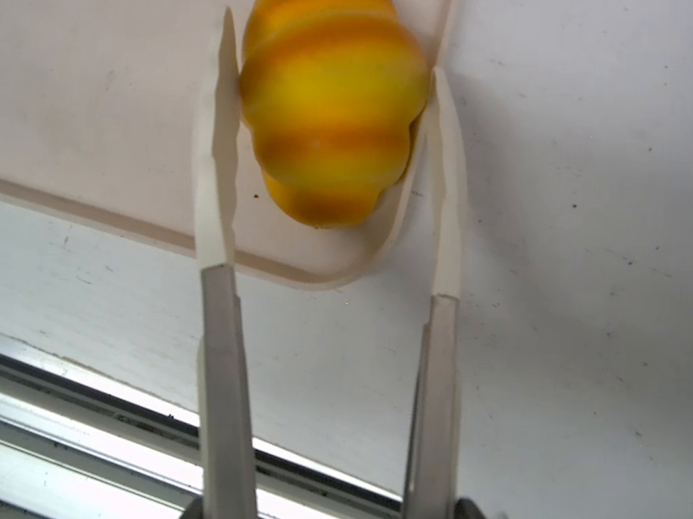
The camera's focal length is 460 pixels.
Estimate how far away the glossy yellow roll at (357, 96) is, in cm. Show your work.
True span: about 6.0 cm
Opposite edges: (240, 86), (425, 102)
Span in pixels = sqrt((425 - 240)^2 + (102 - 86)^2) = 186 px
Depth = focal length * true span / span in pixels = 460 * 6.0 / 186 = 14.8 cm
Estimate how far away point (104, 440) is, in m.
0.191
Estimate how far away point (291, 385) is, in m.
0.189
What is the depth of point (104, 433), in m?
0.191
